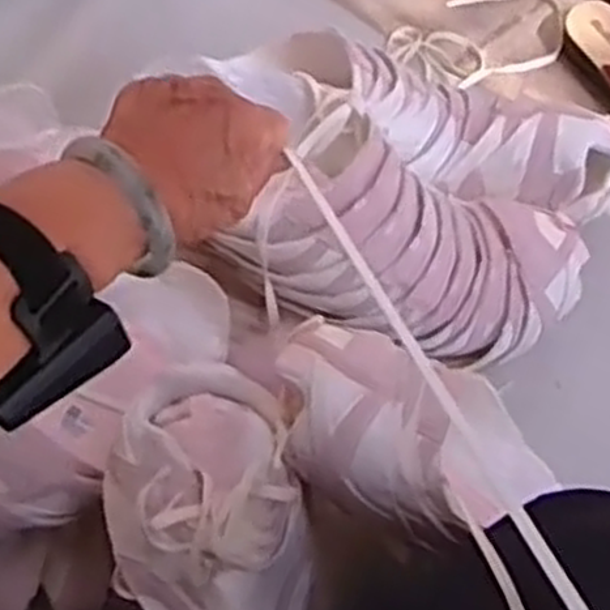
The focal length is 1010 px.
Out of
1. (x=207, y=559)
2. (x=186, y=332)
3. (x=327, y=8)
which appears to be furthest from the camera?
(x=327, y=8)

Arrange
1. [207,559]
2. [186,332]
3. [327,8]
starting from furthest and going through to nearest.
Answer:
[327,8] → [186,332] → [207,559]

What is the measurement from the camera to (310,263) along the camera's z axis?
78.5cm

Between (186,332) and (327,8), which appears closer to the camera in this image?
(186,332)

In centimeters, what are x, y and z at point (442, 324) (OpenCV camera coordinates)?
(11.9, 1.8, 86.4)

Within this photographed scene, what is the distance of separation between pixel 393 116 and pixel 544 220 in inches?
6.29

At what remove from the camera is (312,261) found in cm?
78.4

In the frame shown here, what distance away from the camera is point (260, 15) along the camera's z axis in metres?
1.150

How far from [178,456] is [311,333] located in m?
0.120

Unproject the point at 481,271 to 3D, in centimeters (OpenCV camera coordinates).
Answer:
(15.1, -2.8, 85.8)

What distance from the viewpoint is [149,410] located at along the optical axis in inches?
27.53

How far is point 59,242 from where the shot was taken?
1.340ft

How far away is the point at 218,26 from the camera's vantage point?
115.3cm

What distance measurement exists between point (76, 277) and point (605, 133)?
616 mm

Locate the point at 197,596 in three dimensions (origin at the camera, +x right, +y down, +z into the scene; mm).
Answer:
(-71, 195, 663)

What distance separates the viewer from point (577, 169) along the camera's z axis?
902 mm

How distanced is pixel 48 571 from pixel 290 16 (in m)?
0.651

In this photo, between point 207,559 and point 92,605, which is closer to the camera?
point 207,559

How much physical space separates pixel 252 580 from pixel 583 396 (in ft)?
1.519

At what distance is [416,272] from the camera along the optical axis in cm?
82.1

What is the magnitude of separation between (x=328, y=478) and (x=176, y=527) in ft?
0.344

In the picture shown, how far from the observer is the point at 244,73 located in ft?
2.731
